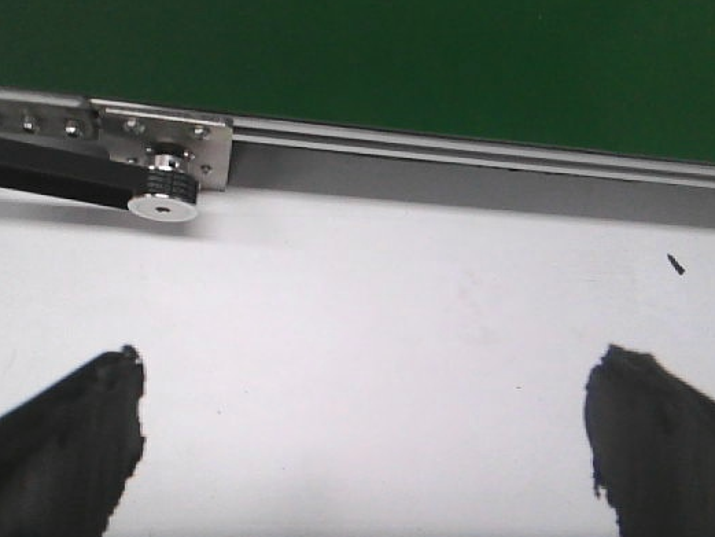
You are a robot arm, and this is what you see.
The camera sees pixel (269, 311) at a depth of thirty-one centimetres.
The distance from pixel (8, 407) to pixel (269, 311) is eleven centimetres.
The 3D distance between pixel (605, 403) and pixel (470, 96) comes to nineteen centimetres.
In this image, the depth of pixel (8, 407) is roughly twenty-eight centimetres.
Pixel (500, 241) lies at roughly thirty-four centimetres from the camera.
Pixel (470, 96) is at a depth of twenty-seven centimetres.
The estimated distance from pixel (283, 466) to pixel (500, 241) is fifteen centimetres.
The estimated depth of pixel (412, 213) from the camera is thirty-four centimetres.
